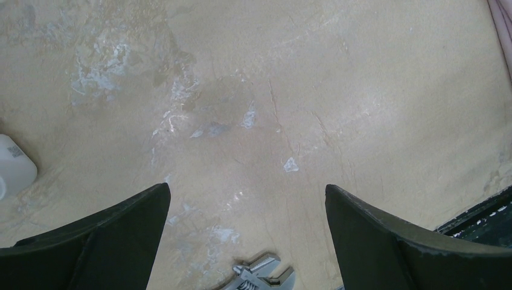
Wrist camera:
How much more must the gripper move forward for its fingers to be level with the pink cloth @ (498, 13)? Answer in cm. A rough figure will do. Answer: Still 21 centimetres.
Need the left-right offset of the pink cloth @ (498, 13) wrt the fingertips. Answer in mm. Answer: Roughly 263 millimetres to the right for the pink cloth @ (498, 13).
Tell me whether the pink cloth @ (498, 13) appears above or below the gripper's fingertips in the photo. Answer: In the photo, the pink cloth @ (498, 13) is above the gripper's fingertips.
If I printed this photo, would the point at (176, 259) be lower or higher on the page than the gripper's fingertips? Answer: In the photo, the point at (176, 259) appears lower than the gripper's fingertips.
